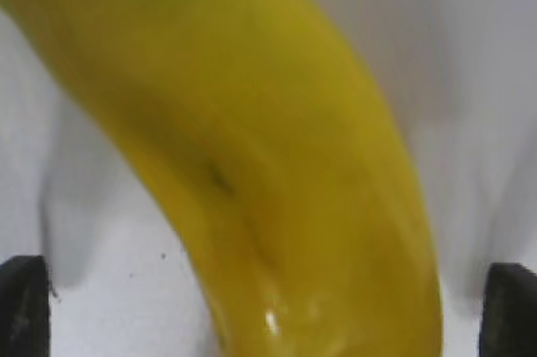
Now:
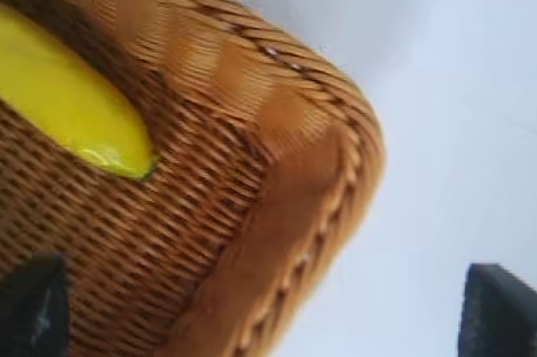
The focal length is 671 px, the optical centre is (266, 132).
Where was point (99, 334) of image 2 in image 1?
out of view
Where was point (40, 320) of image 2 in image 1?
on the gripper
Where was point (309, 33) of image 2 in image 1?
out of view
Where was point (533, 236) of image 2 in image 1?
out of view
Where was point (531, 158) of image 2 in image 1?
out of view
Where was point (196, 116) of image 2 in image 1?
out of view
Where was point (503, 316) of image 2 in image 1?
on the gripper
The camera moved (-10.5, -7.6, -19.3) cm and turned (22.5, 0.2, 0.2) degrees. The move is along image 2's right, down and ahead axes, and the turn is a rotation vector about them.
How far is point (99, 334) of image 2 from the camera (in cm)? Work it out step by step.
Same point in image 1: out of view, so can't triangulate
Depth by eye ≈ 28.7 cm
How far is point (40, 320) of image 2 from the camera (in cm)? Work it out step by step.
Same point in image 1: it moves with the camera, so can't triangulate
Depth by eye ≈ 10.5 cm
